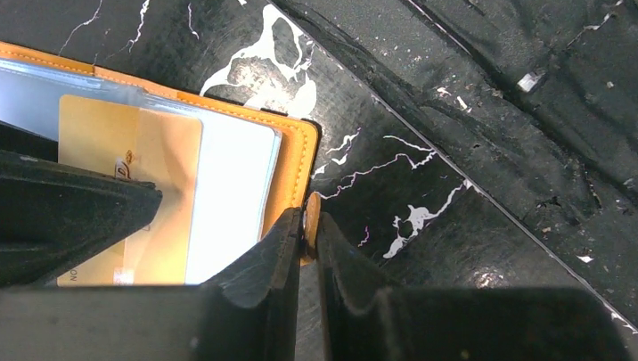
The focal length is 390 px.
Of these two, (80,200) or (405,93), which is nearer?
(80,200)

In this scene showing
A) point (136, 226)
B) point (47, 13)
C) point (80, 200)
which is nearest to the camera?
point (80, 200)

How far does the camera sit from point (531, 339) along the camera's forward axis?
31mm

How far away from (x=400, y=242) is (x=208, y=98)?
9.7 cm

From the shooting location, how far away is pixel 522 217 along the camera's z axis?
0.501 feet

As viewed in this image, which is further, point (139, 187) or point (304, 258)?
point (304, 258)

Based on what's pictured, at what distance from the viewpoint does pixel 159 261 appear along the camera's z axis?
6.40 inches

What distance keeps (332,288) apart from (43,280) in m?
0.097

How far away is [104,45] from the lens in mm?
161

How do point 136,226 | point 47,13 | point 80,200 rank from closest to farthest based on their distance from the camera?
point 80,200 < point 136,226 < point 47,13

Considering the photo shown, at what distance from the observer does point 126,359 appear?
0.030 metres

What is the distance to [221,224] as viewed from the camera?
155 millimetres

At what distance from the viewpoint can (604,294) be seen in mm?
151

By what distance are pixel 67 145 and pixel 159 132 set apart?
0.038 meters

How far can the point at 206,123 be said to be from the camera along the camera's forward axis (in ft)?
0.478

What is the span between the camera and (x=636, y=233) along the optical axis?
0.473 feet

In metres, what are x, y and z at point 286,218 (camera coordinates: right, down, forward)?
(-0.011, 0.013, 0.131)

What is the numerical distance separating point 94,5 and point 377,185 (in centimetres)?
14.0

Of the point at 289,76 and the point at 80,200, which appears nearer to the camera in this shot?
the point at 80,200

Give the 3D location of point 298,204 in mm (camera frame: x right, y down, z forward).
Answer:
(-8, 9, 152)

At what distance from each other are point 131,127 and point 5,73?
0.060m

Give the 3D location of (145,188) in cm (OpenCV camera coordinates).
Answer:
(-6.2, 0.3, 13.6)

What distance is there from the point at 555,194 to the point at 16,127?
208 mm
